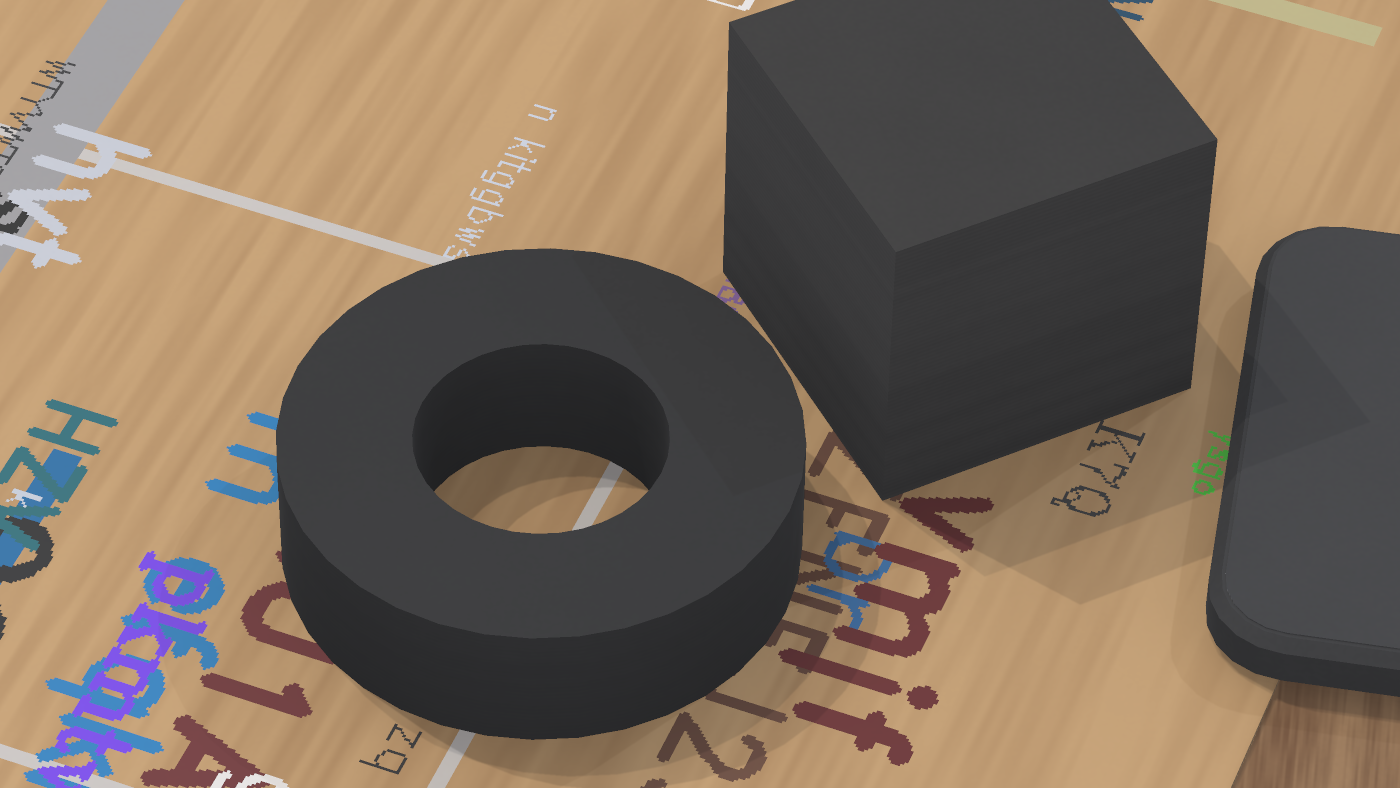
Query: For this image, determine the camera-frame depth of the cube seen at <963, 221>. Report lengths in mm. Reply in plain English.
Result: The camera is 740 millimetres from the cube seen at <963, 221>.
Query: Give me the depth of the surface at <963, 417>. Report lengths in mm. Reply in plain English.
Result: Looks like 765 millimetres.
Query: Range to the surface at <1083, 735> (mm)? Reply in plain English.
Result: It's 743 millimetres away.
